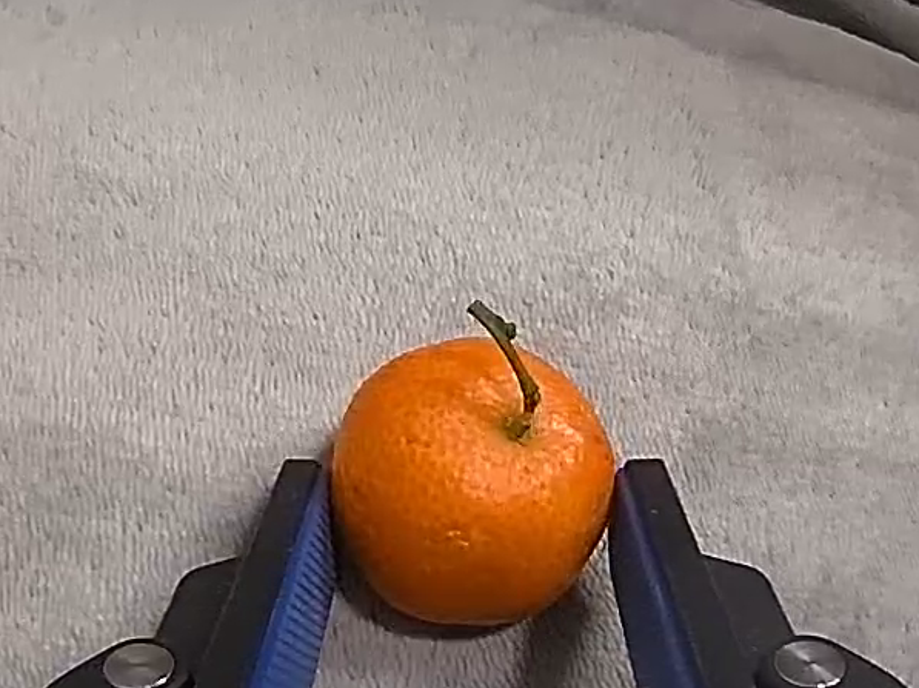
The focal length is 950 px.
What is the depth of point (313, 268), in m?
0.150
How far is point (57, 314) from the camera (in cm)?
13.2
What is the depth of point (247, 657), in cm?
8.1
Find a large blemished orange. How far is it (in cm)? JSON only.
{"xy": [471, 467], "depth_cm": 10.6}
